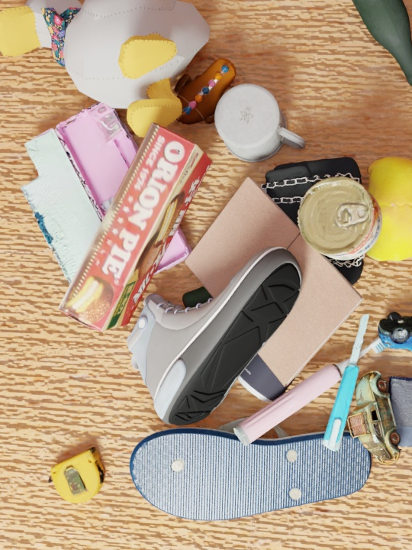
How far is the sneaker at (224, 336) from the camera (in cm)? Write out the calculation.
Edge pixels: (127, 347), (301, 279)
True size parallel to the image plane ≈ 21.9 cm
Apparent size = √((301 − 127)² + (347 − 279)²) = 187 px
Focal length ≈ 700 px
Distance from the camera = focal length × true size / apparent size = 700 × 21.9 / 187 = 82.0 cm
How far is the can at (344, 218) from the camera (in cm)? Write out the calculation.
Edge pixels: (297, 220), (381, 220)
True size parallel to the image plane ≈ 9.1 cm
Apparent size = 381 − 297 = 84 px
Distance from the camera = focal length × true size / apparent size = 700 × 9.1 / 84 = 75.8 cm
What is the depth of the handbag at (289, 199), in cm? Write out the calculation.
Edge pixels: (266, 172), (361, 274)
True size parallel to the image plane ≈ 16.6 cm
Apparent size = √((361 − 266)² + (274 − 172)²) = 139 px
Distance from the camera = focal length × true size / apparent size = 700 × 16.6 / 139 = 83.6 cm
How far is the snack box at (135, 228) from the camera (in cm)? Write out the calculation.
Edge pixels: (182, 137), (89, 327)
True size parallel to the image plane ≈ 24.8 cm
Apparent size = √((182 − 89)² + (327 − 137)²) = 212 px
Distance from the camera = focal length × true size / apparent size = 700 × 24.8 / 212 = 81.9 cm
